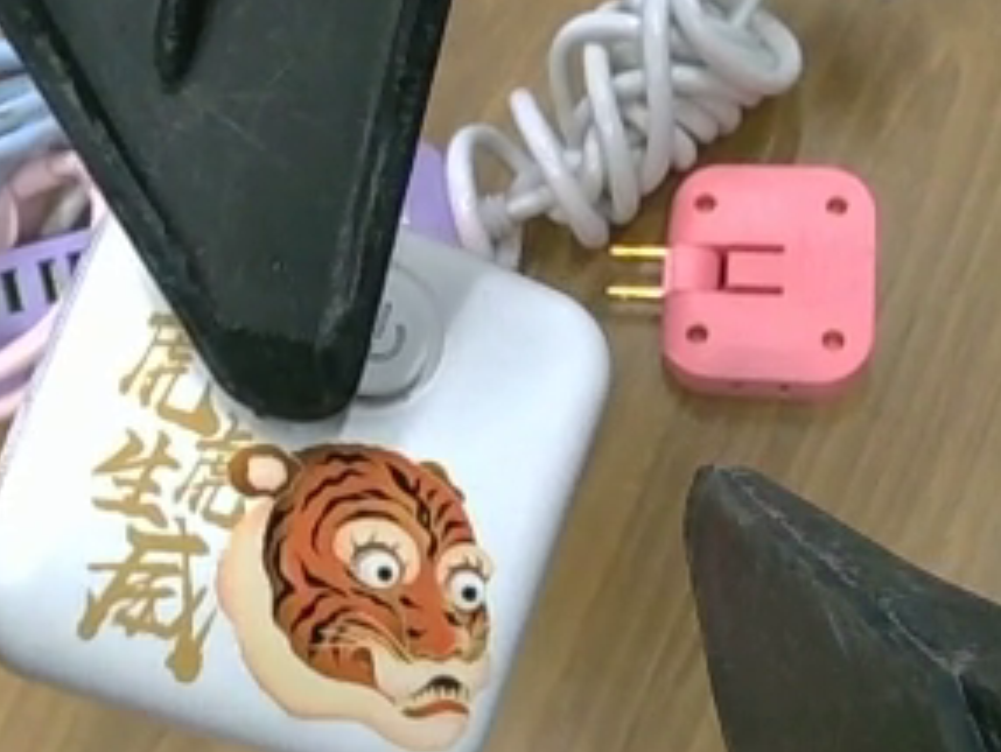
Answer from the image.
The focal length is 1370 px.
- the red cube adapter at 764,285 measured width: 5.6 cm.
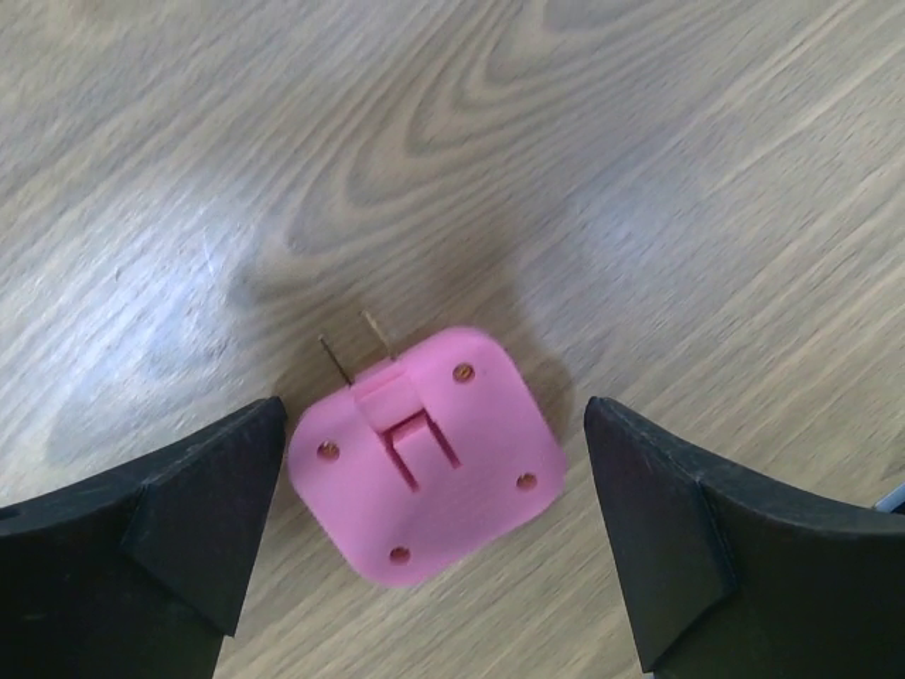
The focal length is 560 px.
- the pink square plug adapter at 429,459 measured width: 6.4 cm.
